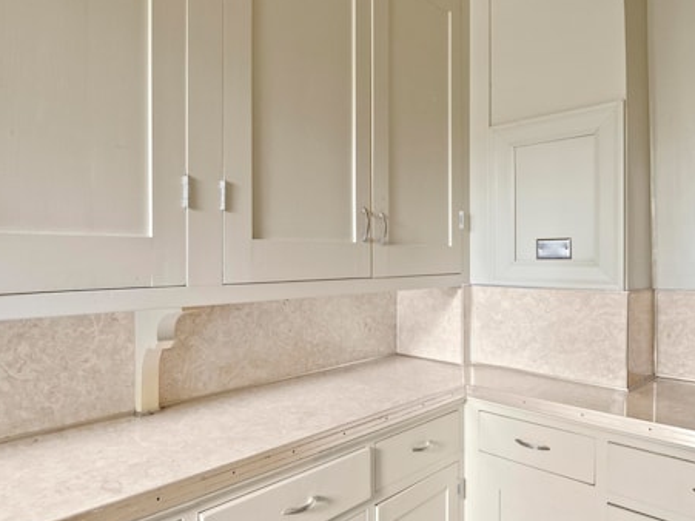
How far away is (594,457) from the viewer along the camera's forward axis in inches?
57.2

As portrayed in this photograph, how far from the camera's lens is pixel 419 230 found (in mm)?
1730

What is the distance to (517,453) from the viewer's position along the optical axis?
161cm

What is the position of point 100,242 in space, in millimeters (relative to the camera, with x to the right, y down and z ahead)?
(-472, -34, 957)

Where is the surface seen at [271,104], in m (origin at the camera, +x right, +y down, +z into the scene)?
(-0.19, -0.39, 1.26)

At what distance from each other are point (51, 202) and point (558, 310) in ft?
5.10

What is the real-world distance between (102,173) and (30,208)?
15 cm

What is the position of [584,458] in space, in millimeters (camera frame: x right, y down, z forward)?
(659, 551, 1468)

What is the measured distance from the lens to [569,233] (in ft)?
5.75

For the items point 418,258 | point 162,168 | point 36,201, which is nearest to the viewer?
point 36,201

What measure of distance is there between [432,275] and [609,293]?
561 millimetres

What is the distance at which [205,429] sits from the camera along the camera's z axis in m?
1.19

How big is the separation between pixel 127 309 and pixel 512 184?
1397mm

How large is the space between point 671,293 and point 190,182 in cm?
165

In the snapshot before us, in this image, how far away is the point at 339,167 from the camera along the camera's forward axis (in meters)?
1.43

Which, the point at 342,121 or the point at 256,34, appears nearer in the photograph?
the point at 256,34

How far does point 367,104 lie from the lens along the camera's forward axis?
1.50 meters

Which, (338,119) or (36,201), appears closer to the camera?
(36,201)

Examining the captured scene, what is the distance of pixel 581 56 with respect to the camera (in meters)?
1.71

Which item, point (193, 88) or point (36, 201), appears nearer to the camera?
point (36, 201)

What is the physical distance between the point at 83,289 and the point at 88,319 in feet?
1.07

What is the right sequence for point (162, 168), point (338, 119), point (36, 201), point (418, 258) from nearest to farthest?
1. point (36, 201)
2. point (162, 168)
3. point (338, 119)
4. point (418, 258)

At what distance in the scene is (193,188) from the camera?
1.10 meters
